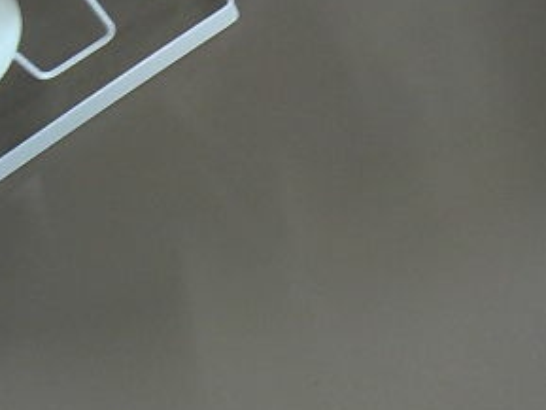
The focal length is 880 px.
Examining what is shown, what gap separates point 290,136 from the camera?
1.414 feet

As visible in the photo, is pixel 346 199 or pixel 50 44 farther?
pixel 50 44

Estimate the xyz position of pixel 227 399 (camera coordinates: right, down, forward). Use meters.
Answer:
(-0.021, 0.088, 0.397)

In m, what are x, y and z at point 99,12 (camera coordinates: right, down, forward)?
(-0.082, -0.091, 0.441)

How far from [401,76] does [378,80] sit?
0.44 inches

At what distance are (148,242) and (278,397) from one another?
9.8cm

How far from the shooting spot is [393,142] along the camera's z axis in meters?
0.42

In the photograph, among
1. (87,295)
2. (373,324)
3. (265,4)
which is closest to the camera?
(373,324)

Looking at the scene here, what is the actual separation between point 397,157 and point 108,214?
0.14m

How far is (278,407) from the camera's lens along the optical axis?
392mm

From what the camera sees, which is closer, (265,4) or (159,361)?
(159,361)

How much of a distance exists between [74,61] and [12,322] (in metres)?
0.13

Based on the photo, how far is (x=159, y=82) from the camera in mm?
451

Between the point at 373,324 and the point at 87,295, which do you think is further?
the point at 87,295

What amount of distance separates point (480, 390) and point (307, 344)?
0.08 meters

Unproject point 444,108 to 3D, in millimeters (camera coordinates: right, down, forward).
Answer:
(82, -46, 422)

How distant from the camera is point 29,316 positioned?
16.74 inches

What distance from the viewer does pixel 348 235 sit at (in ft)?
1.35

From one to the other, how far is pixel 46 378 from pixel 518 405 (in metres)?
0.22

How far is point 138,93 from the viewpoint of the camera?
1.481 ft

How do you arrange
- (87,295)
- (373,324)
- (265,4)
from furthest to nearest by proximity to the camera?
(265,4) → (87,295) → (373,324)

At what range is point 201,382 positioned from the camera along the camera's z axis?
0.40 meters

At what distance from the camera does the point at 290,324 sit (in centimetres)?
40.2
